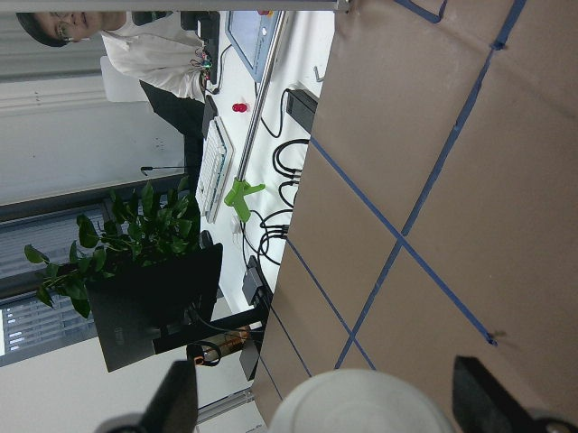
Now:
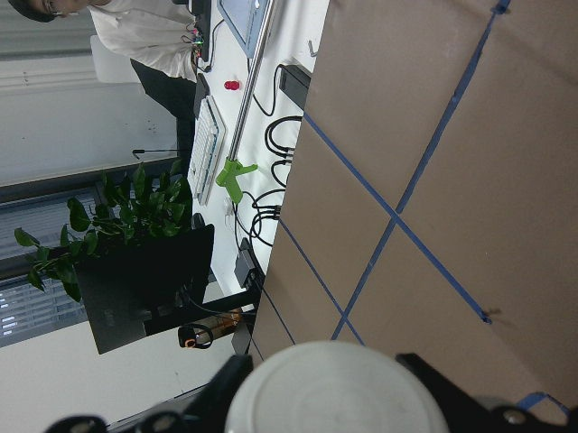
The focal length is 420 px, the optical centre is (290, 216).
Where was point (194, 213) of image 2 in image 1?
[202, 230]
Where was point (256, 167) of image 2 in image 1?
[264, 186]
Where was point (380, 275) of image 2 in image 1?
[387, 296]
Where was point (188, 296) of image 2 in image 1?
[196, 314]
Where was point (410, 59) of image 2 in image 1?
[413, 89]
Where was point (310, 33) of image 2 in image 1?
[315, 60]
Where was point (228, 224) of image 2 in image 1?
[235, 241]
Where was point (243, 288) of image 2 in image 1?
[251, 305]
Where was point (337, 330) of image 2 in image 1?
[345, 349]
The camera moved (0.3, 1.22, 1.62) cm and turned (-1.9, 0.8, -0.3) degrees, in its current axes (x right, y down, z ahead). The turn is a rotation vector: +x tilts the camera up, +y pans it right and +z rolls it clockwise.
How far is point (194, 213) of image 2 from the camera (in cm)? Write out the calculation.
In image 1: (202, 230)
Lens distortion: small
Corrected for the turn = (202, 230) rotated by (1.9, -0.8, 0.3) degrees = (196, 216)
Parallax in y = 216 - 213 = 3 px, too small to triangulate
Depth ≈ 167.7 cm
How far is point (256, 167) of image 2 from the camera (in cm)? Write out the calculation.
In image 1: (264, 186)
Lens distortion: small
Corrected for the turn = (264, 186) rotated by (1.9, -0.8, 0.3) degrees = (258, 172)
Parallax in y = 172 - 167 = 5 px, too small to triangulate
Depth ≈ 103.3 cm
